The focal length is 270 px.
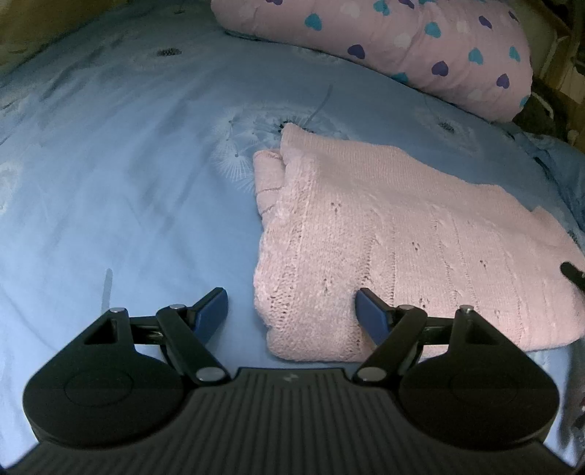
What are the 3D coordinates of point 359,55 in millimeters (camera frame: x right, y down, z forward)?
(152, -398, 523)

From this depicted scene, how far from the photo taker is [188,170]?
0.232m

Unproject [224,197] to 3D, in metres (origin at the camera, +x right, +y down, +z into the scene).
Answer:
(-0.056, -0.026, 0.220)

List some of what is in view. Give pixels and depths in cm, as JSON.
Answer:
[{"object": "blue bed sheet", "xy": [128, 183], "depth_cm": 20.9}, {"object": "pink knitted garment", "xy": [384, 249], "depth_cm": 16.6}, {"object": "heart-print pillow", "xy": [402, 48], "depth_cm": 47.3}]

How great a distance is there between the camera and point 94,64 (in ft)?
1.203

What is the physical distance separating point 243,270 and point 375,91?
17.84 inches

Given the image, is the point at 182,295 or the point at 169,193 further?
the point at 169,193

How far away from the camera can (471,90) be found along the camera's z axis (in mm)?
500

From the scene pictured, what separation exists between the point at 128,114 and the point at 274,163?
21.6cm

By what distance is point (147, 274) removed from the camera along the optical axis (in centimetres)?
16.6

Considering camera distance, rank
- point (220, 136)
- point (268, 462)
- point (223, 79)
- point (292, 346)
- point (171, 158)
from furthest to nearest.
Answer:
point (223, 79) > point (220, 136) > point (171, 158) > point (292, 346) > point (268, 462)

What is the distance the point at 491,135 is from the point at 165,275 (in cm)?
73.1

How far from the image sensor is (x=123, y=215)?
190mm

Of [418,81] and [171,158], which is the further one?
[418,81]

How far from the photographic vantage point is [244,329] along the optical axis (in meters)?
0.158

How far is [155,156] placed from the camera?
0.235m

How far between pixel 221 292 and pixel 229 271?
4.4 centimetres

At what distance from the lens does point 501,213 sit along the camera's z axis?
281 mm
